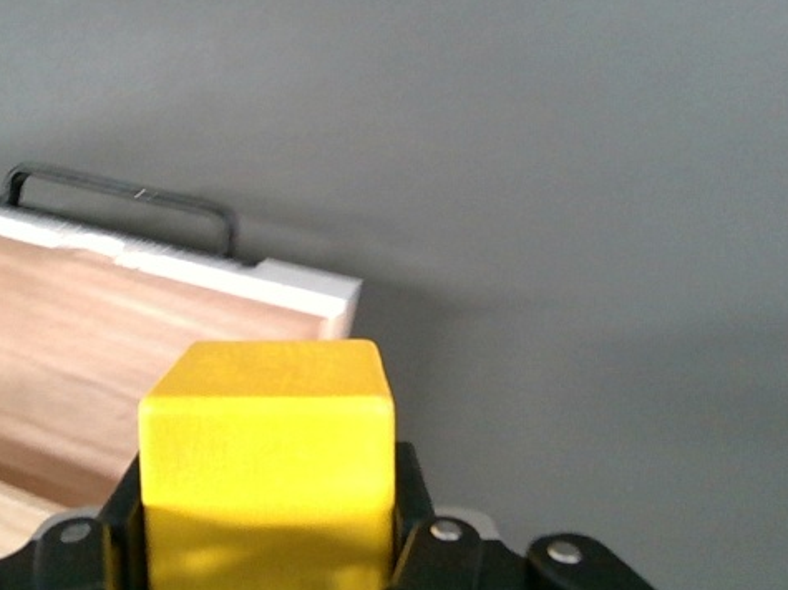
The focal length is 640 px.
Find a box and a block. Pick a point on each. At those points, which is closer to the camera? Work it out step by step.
Box: at (27, 325), depth ≈ 48.5 cm
Block: at (266, 438), depth ≈ 12.0 cm
Comparison: 12.0 < 48.5
Closer to the camera: block
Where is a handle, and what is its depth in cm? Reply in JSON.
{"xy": [27, 171], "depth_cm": 43.8}
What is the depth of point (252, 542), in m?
0.12
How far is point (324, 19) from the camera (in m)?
0.51
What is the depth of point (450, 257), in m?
0.52
